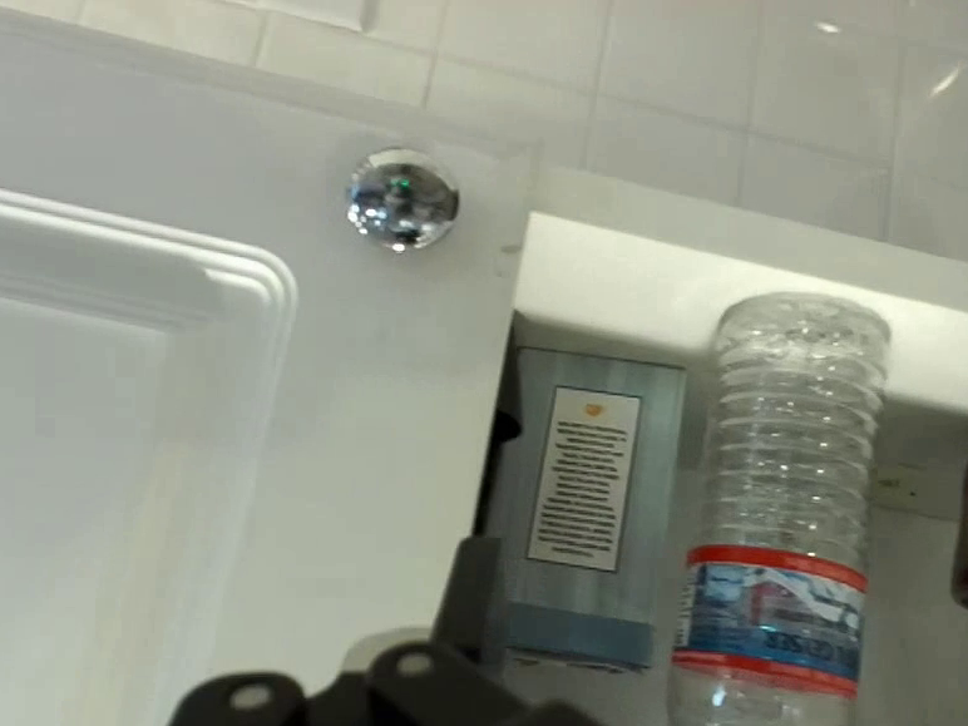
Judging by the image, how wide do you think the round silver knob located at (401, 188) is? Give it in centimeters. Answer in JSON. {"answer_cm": 3.0}
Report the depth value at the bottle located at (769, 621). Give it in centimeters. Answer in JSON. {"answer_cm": 29.1}
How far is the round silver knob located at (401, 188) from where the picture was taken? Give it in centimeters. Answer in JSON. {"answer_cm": 25.6}
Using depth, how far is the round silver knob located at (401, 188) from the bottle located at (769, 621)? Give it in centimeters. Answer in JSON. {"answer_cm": 17.1}
